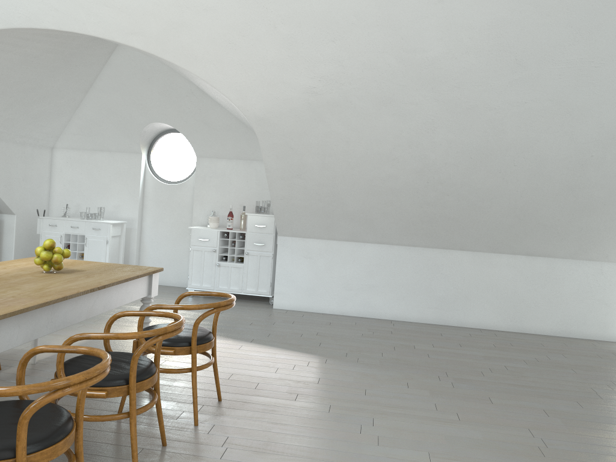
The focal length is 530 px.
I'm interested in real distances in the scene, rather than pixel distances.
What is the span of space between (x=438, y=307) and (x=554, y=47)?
3389 millimetres

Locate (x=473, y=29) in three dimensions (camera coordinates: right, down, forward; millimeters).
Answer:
(1217, -1366, 3931)

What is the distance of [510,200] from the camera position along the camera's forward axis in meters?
5.47

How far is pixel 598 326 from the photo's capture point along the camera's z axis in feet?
20.2

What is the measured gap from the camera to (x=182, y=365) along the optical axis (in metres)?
4.21

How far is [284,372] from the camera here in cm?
421

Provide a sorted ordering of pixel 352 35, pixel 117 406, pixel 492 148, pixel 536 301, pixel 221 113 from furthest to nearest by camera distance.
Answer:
pixel 221 113, pixel 536 301, pixel 492 148, pixel 352 35, pixel 117 406

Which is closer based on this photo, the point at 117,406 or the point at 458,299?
the point at 117,406

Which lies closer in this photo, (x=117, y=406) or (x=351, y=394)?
(x=117, y=406)

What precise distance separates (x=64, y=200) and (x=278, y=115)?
440 centimetres

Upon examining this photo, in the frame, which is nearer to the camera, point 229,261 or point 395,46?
point 395,46

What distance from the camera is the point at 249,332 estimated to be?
5.37 metres

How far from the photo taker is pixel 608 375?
15.7ft

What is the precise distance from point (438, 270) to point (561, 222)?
1463 mm

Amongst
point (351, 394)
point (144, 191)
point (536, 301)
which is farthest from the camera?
point (144, 191)

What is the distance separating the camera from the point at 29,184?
7.33 meters

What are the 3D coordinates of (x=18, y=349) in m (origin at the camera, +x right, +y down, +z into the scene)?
(-2.34, 1.09, 4.31)

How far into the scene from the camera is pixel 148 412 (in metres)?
3.27

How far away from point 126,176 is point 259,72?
12.6 feet

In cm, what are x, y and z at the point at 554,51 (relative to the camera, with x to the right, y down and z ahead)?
(184, -122, 399)

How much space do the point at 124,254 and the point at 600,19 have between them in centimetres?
642

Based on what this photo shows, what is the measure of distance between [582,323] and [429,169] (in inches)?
110

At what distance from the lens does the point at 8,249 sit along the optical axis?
7.12 m
